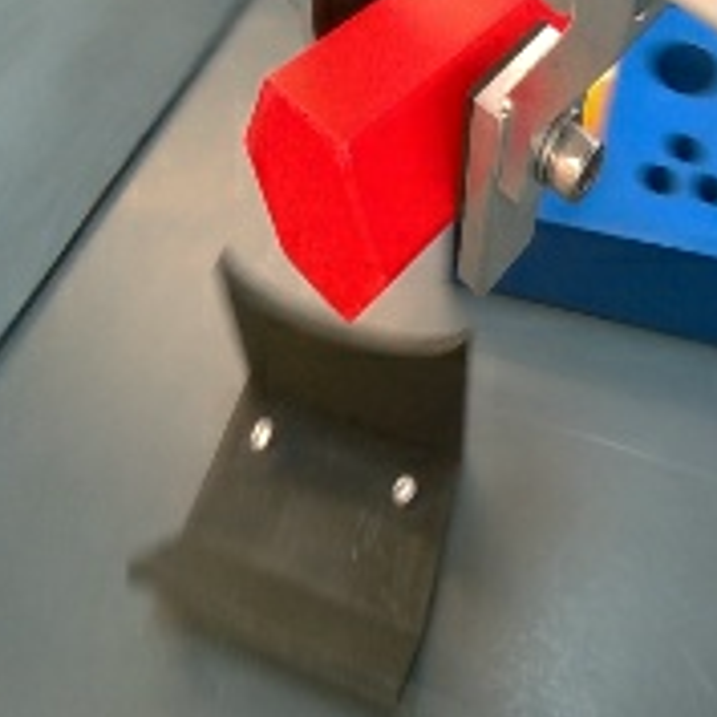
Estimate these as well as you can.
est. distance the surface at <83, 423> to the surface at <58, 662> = 0.095 metres
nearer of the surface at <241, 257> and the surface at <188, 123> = the surface at <241, 257>
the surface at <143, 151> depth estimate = 0.450 metres
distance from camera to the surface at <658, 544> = 0.290 metres
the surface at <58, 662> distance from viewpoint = 0.294 metres
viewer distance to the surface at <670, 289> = 0.320 metres
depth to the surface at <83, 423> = 0.350 metres
